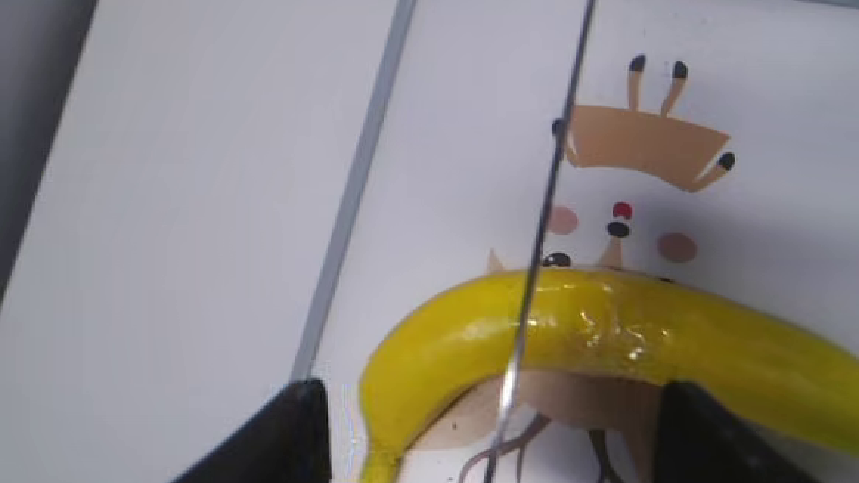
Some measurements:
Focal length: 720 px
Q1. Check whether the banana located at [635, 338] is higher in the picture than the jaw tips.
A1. Yes.

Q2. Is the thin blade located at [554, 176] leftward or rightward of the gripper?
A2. Pretty sure it's right.

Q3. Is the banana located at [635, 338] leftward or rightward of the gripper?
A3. Pretty sure it's right.

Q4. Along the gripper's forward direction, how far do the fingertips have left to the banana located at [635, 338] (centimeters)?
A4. 11 centimeters or so.

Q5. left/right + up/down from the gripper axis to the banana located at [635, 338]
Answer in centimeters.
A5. In the gripper's own frame, pointing the fingers straight at the banana located at [635, 338] calls for a shift of 5 centimeters to the right and 4 centimeters down.

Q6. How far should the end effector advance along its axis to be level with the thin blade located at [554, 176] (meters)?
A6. The thin blade located at [554, 176] is 0.17 meters ahead.

